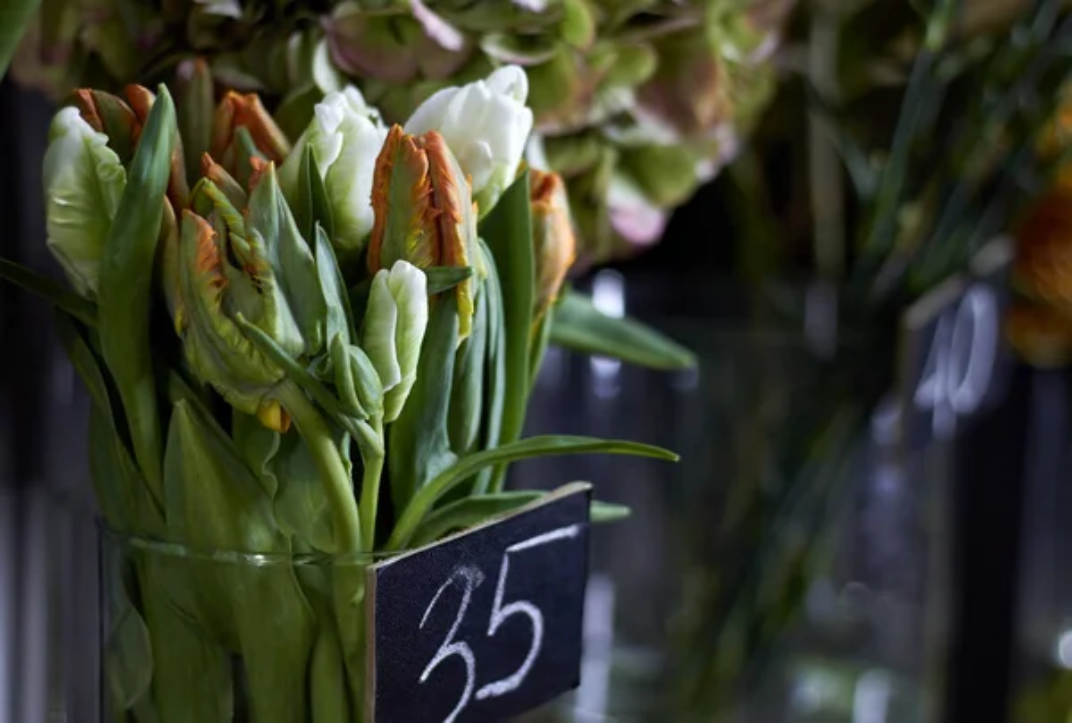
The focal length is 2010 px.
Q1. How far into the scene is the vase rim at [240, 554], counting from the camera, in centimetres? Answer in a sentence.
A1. Along the camera's viewing axis, the vase rim at [240, 554] is 61.8 centimetres out.

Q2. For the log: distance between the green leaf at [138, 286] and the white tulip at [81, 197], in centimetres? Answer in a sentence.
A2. A string stretched from the green leaf at [138, 286] to the white tulip at [81, 197] would measure 3.2 centimetres.

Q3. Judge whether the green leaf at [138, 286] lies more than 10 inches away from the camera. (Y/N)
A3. Y

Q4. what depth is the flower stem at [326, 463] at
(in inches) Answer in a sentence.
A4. From the viewpoint of this photo, the flower stem at [326, 463] is 23.7 inches away.

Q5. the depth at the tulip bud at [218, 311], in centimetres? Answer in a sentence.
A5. Looking through the camera, the tulip bud at [218, 311] is about 57.9 centimetres away.

